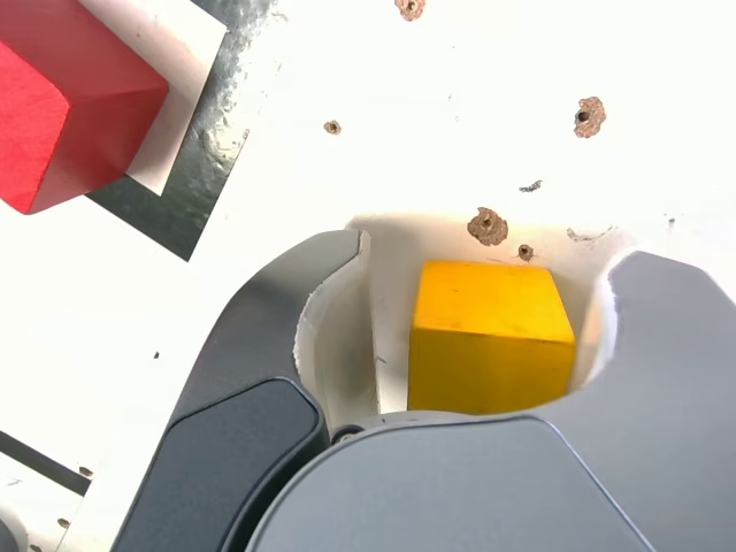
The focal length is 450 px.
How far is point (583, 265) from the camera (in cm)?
13.8
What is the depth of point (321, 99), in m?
0.131
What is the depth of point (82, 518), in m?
0.270
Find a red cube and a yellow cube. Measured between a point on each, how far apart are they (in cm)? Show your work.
Red cube: at (63, 104), depth: about 10.3 cm
Yellow cube: at (493, 334), depth: about 10.7 cm
Offset in the image plane: about 11.4 cm
Depth offset = 10.7 - 10.3 = 0.4 cm
Total distance = sqrt(offset in the image plane^2 + depth offset^2) = sqrt(11.4^2 + 0.4^2) = 11.4 cm
